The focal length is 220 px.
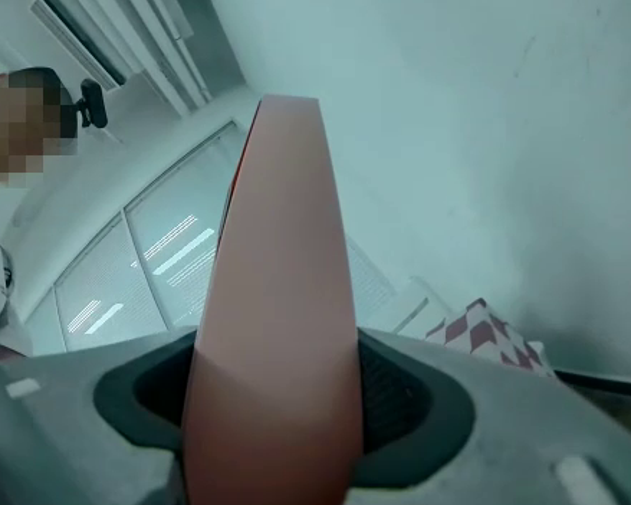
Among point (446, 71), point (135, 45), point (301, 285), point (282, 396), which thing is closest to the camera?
point (282, 396)

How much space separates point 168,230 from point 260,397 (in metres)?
1.408

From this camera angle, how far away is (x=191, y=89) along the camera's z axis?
117.1 cm

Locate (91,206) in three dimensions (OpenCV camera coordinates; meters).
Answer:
(-1.829, -0.325, 1.211)

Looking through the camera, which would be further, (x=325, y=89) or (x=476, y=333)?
(x=325, y=89)

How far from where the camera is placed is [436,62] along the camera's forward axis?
1.285 feet

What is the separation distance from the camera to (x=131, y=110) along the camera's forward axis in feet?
4.392

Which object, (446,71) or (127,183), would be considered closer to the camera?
(446,71)

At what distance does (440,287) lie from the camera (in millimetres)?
985

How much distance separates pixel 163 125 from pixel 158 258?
3.638ft

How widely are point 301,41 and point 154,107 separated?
5.220 feet

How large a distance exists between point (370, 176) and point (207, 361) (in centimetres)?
109.1

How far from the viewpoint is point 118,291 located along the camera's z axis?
3.571ft

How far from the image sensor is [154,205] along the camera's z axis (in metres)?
1.211

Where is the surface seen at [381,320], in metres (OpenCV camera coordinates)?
(0.291, 0.297, 0.949)

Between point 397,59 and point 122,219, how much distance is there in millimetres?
1790

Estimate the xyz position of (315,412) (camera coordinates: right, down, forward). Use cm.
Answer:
(0.2, 6.7, 8.3)

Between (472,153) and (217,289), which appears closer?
(217,289)

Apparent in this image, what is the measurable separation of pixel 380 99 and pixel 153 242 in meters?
1.439

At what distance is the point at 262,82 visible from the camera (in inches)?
45.01

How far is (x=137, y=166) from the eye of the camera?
125.7cm

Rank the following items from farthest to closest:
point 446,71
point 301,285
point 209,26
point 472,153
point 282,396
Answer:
point 209,26 → point 472,153 → point 446,71 → point 301,285 → point 282,396

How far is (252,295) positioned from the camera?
100mm
